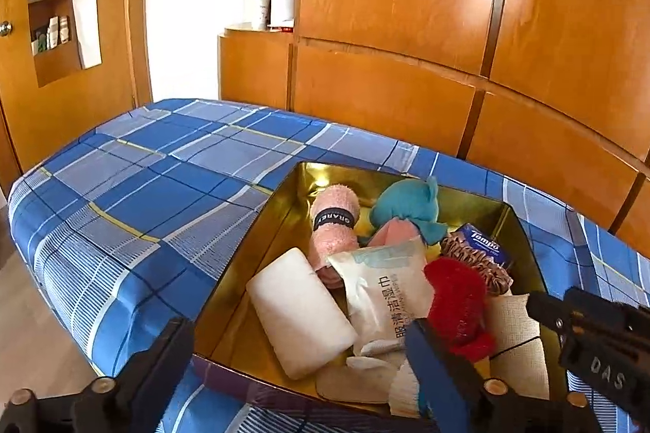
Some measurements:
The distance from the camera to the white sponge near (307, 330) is 21.6 cm.
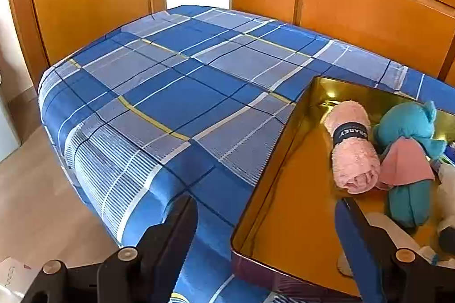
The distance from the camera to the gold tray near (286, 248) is 22.7 cm.
